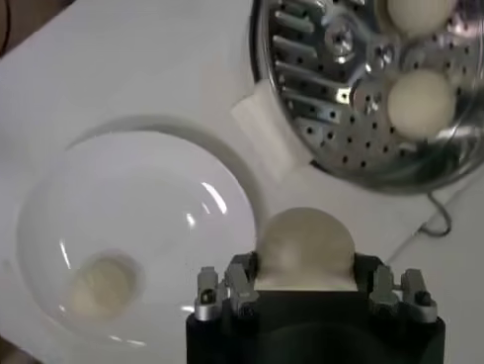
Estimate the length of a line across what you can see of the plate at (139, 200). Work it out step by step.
True size ≈ 32.5 cm
Opposite edges: (59, 323), (199, 147)
Apparent size = sqrt((199 - 59)^2 + (323 - 147)^2) = 225 px
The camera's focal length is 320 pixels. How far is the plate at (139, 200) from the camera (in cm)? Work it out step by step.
Depth = focal length * true size / apparent size = 320 * 32.5 / 225 = 46.2 cm
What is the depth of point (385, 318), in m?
0.146
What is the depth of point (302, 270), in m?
0.218
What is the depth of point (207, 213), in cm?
48.7
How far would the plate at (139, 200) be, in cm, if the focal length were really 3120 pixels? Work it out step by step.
Depth = focal length * true size / apparent size = 3120 * 32.5 / 225 = 450.7 cm
